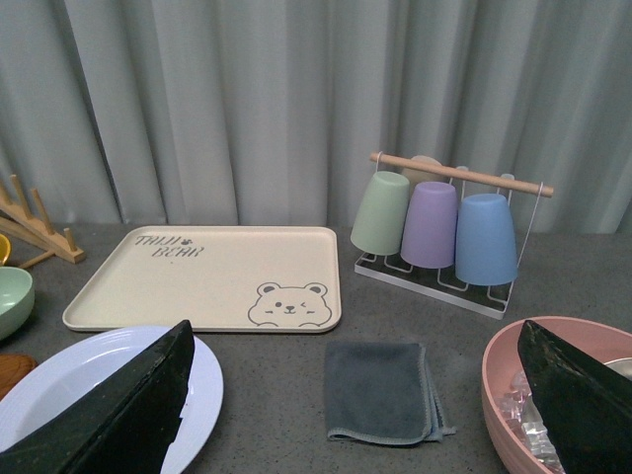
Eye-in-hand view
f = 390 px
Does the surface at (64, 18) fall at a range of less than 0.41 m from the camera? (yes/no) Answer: No.
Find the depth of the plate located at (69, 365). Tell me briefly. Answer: Around 0.431 m.
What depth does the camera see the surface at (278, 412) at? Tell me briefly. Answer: Around 0.417 m.
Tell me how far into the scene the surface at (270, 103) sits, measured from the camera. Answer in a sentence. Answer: That's 0.659 m.
